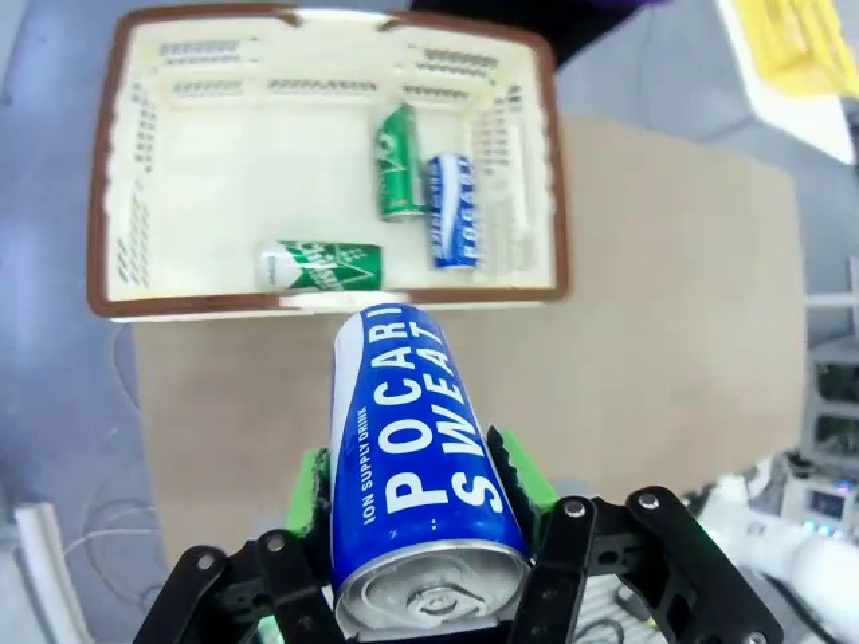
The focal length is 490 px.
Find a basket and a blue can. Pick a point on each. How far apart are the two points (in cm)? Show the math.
Basket: at (234, 146), depth ≈ 50.2 cm
Blue can: at (427, 542), depth ≈ 9.7 cm
Offset across the image ≈ 34.0 cm
Depth offset = 50.2 - 9.7 = 40.5 cm
Straight-line distance = √(offset across the image² + depth offset²) = √(34.0² + 40.5²) = 52.9 cm
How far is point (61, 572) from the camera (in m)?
1.142
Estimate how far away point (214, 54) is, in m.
0.372
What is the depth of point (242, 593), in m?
0.095
